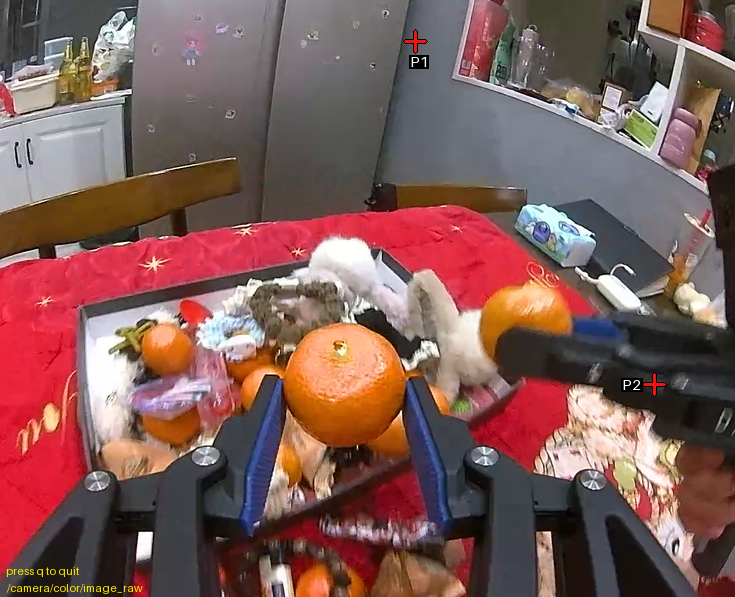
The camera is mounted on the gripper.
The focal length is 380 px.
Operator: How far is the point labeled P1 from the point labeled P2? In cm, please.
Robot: 141.1
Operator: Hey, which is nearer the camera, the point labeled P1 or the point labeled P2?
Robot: point labeled P2
